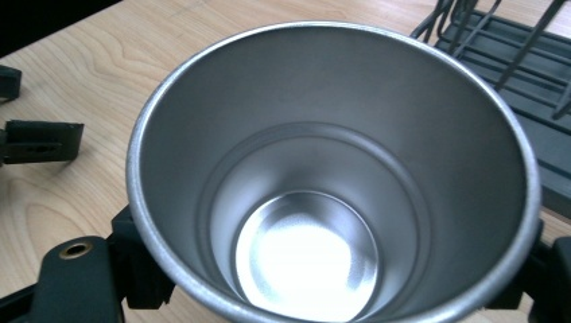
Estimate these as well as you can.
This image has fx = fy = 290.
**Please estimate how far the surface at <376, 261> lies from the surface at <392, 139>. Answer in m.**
0.042 metres

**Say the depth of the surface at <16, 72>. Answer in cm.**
22.3 centimetres

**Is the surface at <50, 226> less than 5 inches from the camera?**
no

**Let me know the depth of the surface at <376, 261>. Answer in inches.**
3.8 inches

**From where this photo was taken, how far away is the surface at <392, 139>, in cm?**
7.9 centimetres

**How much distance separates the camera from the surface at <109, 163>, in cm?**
19.0 centimetres

